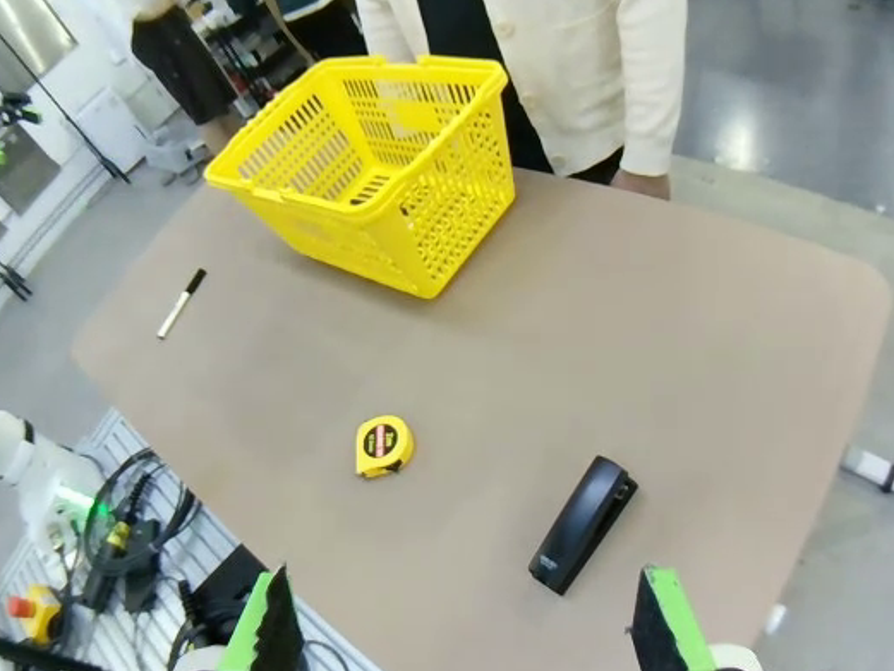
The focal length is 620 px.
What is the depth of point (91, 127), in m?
3.523
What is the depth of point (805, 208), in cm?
172.4
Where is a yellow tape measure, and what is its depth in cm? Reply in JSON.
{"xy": [381, 447], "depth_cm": 62.9}
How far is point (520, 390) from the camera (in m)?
0.629
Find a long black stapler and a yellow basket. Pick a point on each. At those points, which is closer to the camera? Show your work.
Long black stapler: pixel (582, 524), depth: about 48.8 cm
Yellow basket: pixel (371, 169), depth: about 91.0 cm
Compare the depths: 48.8 < 91.0
Closer: long black stapler
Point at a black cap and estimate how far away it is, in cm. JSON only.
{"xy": [198, 280], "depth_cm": 95.3}
